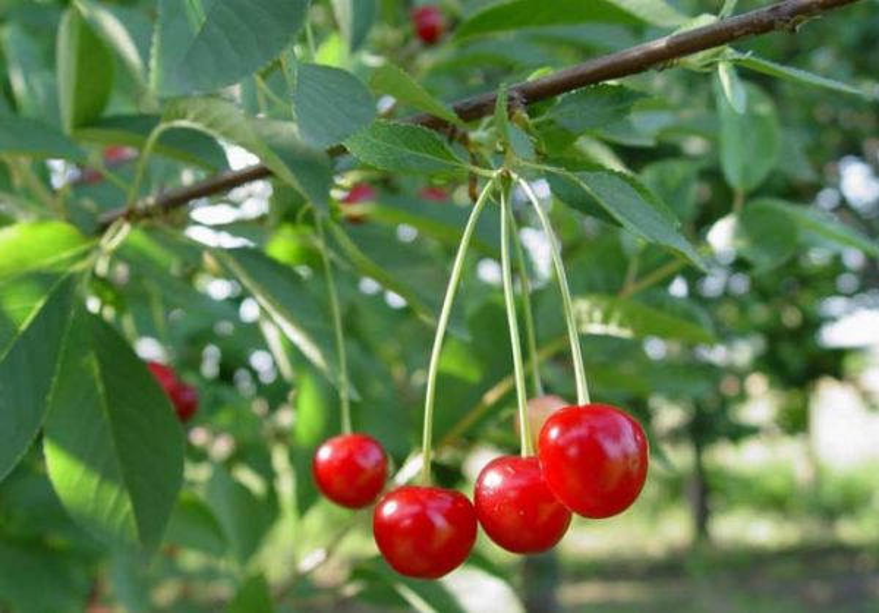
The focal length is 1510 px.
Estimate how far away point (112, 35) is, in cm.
38.2
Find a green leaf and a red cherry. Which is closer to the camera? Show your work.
Green leaf: pixel (112, 440), depth ≈ 33.1 cm
Red cherry: pixel (594, 459), depth ≈ 25.4 cm
Comparison: 25.4 < 33.1
Answer: red cherry
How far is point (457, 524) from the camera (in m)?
0.278
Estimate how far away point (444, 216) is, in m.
0.407
